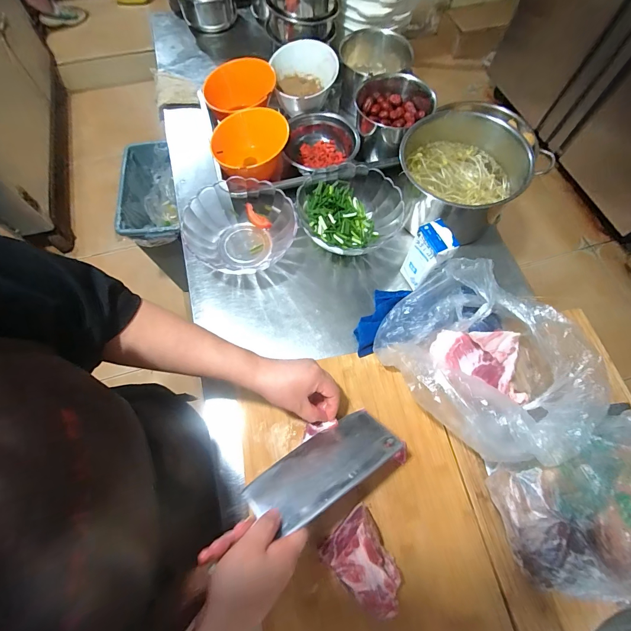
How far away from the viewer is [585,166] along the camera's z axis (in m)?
1.928

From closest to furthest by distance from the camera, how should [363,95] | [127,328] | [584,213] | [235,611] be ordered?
[235,611] < [127,328] < [363,95] < [584,213]

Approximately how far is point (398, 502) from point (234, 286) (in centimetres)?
43.3

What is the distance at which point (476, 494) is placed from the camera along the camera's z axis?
0.463 meters

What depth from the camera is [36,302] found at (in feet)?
0.847

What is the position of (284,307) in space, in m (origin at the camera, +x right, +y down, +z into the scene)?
(-0.055, -0.014, 0.592)

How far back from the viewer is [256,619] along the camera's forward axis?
0.925ft

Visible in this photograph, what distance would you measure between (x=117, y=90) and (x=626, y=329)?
3170 mm

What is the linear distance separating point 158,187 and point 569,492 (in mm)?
1482

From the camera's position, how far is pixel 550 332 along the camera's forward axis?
46.0 cm

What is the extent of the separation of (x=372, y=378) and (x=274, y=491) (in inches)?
8.64

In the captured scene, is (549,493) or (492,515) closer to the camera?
(549,493)

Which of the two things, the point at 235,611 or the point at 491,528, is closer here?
the point at 235,611

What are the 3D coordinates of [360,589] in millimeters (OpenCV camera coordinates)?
(48, 293, 354)

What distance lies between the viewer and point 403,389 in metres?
0.514

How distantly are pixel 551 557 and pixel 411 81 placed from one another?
824 millimetres

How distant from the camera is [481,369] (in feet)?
1.612

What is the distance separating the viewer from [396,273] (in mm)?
636

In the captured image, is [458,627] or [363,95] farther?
[363,95]

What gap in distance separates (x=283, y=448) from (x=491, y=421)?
0.906 feet

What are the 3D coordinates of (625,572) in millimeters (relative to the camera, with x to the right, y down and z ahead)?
(344, 285, 368)

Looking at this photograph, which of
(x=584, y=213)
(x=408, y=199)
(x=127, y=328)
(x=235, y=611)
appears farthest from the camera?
(x=584, y=213)

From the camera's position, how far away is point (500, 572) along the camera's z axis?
1.397ft
